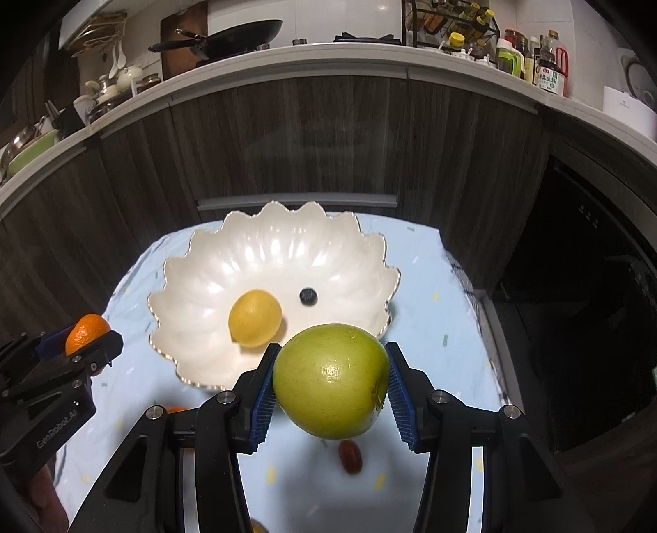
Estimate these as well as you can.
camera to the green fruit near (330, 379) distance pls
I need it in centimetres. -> 7.9
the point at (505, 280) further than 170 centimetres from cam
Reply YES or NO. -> NO
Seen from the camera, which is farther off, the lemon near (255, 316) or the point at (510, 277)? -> point at (510, 277)
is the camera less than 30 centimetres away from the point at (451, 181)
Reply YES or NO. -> NO
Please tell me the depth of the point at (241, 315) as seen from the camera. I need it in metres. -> 0.235
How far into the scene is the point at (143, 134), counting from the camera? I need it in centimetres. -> 47.7
